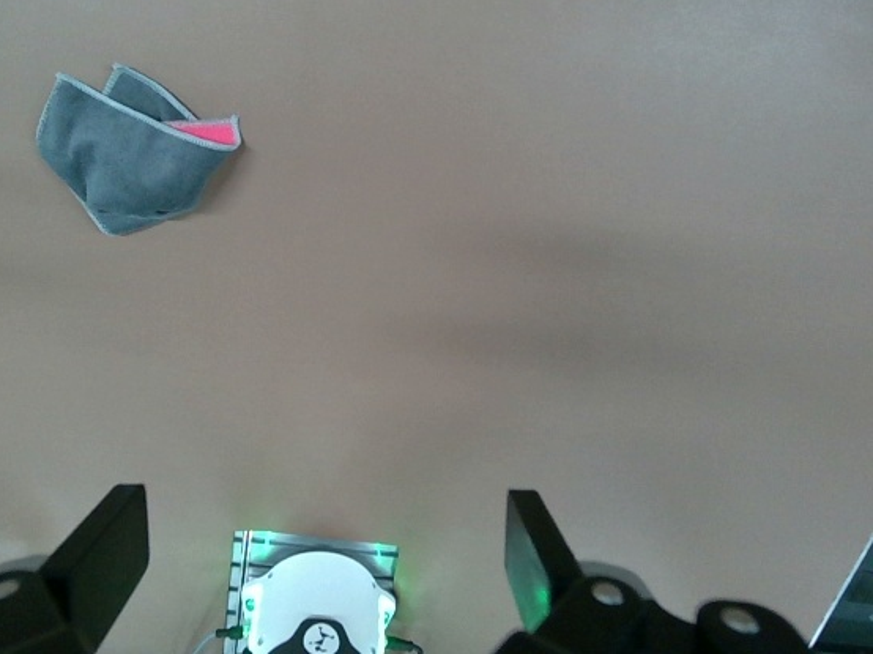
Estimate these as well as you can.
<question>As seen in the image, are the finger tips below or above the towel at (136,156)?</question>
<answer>below</answer>
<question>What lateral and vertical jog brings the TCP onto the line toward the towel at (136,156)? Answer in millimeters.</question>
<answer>left by 190 mm / up by 122 mm</answer>
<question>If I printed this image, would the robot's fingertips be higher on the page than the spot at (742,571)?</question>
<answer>yes</answer>
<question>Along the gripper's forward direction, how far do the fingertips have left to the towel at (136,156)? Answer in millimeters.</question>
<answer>approx. 380 mm</answer>
